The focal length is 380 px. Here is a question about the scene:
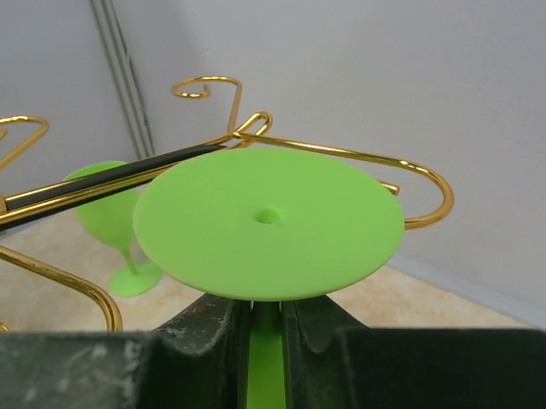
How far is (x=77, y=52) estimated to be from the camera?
0.747 m

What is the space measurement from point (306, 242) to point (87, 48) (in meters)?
0.818

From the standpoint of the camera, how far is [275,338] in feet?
0.372

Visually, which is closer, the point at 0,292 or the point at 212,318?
the point at 212,318

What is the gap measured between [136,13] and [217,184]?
0.731m

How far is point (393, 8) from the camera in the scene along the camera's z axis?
0.406 metres

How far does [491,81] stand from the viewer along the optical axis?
0.372 metres

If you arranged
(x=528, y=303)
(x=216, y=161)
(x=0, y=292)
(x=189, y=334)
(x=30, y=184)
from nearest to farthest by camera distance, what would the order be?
(x=189, y=334) < (x=216, y=161) < (x=528, y=303) < (x=0, y=292) < (x=30, y=184)

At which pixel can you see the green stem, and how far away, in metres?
[267,374], 0.113 metres

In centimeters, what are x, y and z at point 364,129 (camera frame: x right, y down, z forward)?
(12.0, -9.8, 49.9)

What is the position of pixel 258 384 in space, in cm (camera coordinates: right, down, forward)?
(-0.4, 5.4, 11.3)

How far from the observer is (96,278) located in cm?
56.3

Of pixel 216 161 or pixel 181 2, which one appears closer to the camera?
pixel 216 161

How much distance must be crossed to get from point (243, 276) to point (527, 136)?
0.391 metres

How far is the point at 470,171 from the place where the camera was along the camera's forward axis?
426 millimetres

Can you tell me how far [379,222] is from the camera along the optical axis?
10.8 centimetres

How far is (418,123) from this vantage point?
0.445 meters

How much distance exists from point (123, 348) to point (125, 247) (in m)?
0.519
